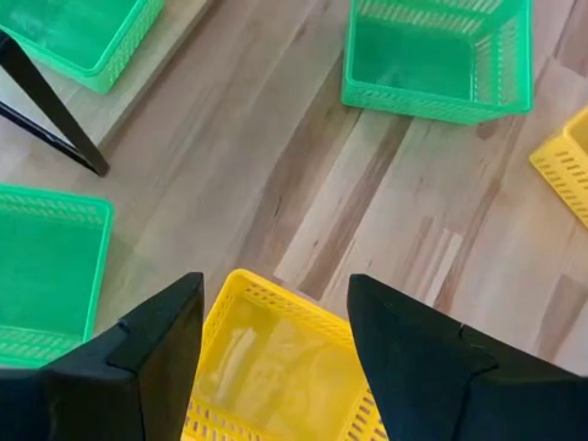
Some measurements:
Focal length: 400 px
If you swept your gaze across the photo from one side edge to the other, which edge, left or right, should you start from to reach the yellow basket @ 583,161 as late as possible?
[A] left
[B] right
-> A
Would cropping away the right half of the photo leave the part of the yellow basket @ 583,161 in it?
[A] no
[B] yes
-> A
